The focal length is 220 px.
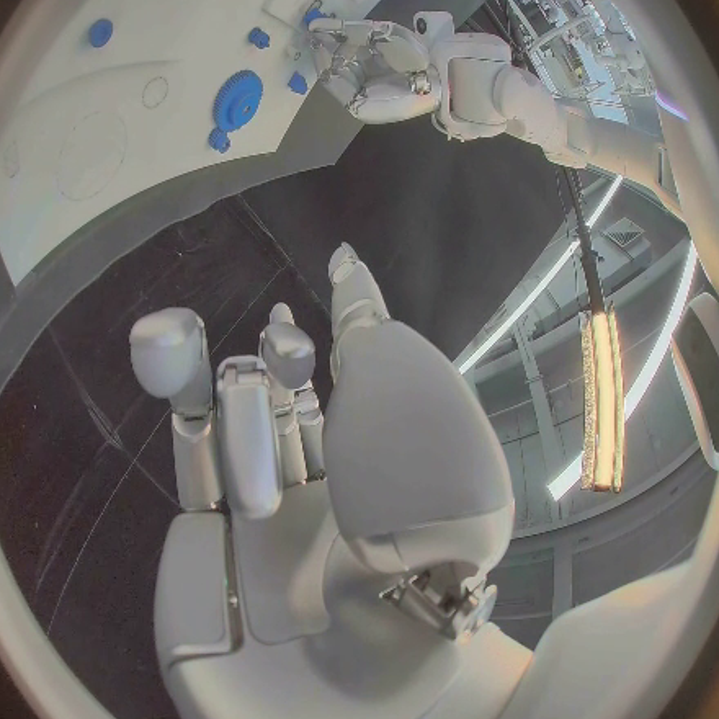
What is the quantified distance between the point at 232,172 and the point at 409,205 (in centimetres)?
83.9

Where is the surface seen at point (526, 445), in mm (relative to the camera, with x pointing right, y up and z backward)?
(2093, -870, -2240)

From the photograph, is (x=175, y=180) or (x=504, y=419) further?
(x=504, y=419)

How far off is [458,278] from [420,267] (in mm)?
230

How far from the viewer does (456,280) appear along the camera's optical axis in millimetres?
1093

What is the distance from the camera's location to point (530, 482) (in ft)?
6.653

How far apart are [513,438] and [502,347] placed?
98.2cm

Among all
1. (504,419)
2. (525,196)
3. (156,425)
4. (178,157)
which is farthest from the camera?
(504,419)

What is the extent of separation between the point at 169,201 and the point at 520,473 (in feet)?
10.574

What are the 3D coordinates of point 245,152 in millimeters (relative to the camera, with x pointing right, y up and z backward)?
(-167, 247, -244)

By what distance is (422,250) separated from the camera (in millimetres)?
1009

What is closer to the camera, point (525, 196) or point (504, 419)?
point (525, 196)

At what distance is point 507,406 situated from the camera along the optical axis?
2487 mm

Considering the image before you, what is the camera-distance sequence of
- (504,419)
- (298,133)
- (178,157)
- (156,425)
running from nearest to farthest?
(178,157)
(298,133)
(156,425)
(504,419)

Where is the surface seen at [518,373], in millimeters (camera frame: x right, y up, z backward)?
(2107, -165, -2495)

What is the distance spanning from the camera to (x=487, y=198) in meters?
0.900

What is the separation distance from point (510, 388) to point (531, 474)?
925mm

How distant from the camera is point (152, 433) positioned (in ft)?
1.534

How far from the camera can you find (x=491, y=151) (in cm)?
78.4

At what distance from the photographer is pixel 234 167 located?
0.249 metres

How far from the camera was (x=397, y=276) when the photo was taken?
1.062m

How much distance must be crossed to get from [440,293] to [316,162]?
83.7 centimetres

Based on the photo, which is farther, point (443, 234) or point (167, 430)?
point (443, 234)
